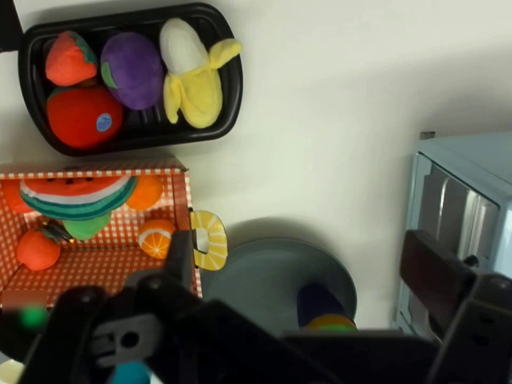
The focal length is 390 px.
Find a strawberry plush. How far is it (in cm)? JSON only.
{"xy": [68, 60], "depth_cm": 41.2}
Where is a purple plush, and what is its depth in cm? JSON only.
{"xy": [132, 70], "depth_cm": 40.9}
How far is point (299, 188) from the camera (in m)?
0.55
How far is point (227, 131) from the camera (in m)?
0.48
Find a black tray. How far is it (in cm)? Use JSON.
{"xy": [146, 118], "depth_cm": 49.6}
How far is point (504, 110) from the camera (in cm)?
50.3
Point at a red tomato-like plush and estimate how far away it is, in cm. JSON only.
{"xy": [81, 118], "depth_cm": 43.1}
